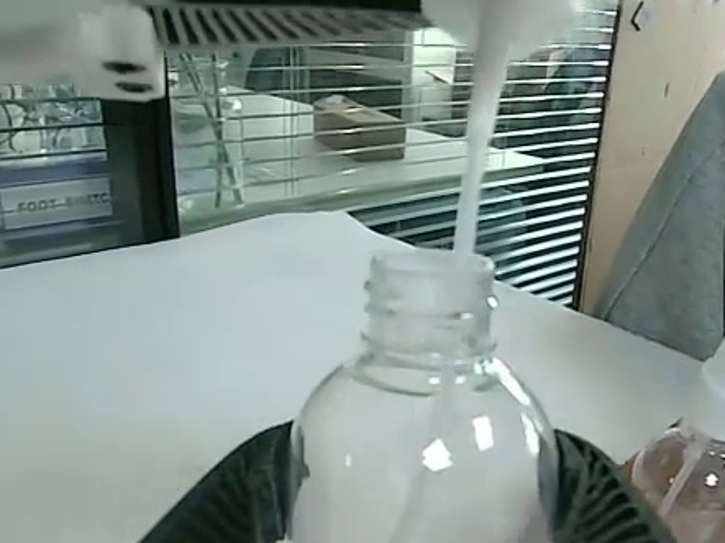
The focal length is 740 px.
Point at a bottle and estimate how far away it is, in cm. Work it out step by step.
Pixel: (424, 447)
Edge pixels: (297, 488), (555, 488)
Apparent span = 555 - 297 = 258 px
Actual span ≈ 4.1 cm
Depth = focal length * actual span / apparent span = 740 * 4.1 / 258 = 11.8 cm
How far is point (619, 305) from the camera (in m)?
0.604
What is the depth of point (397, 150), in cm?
96.4
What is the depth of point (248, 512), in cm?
10.7
